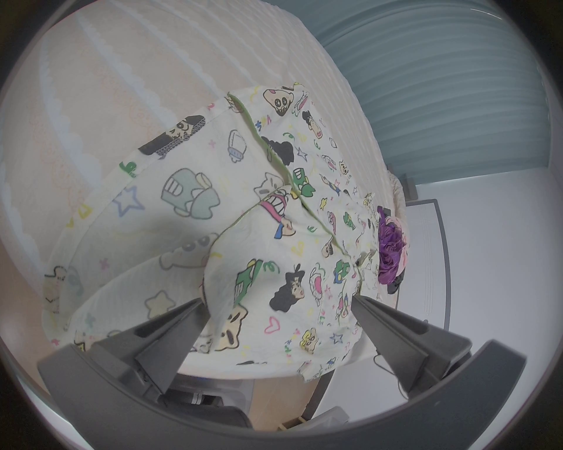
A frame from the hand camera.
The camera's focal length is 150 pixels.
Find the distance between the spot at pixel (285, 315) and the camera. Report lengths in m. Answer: About 0.165 metres
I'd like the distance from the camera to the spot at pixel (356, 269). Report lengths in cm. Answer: About 33.1 centimetres
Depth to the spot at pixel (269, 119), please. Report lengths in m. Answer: About 0.173 metres
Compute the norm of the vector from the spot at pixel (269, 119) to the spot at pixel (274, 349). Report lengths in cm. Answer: About 28.5 centimetres
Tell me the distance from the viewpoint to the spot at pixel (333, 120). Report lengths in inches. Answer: About 14.9 inches
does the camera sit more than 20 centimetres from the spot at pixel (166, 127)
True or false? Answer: False
